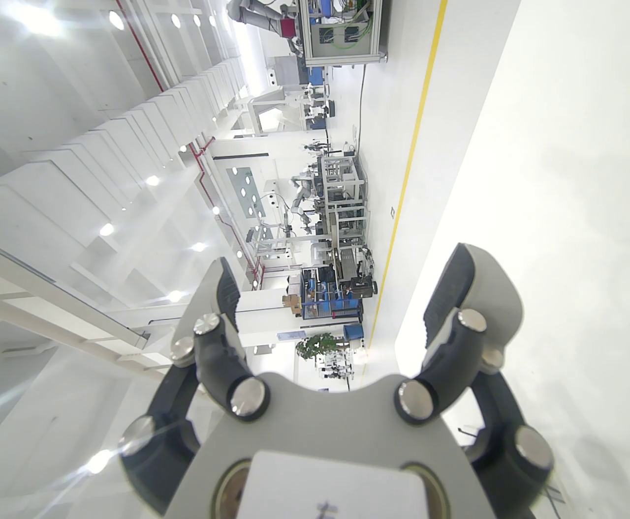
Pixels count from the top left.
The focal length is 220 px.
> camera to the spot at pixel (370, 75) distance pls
3223 millimeters
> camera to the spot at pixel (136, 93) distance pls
9138 millimeters
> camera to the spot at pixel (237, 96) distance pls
12673 millimeters
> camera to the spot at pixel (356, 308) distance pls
6295 millimeters
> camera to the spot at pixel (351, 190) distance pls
4409 millimeters
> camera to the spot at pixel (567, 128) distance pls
199 millimeters
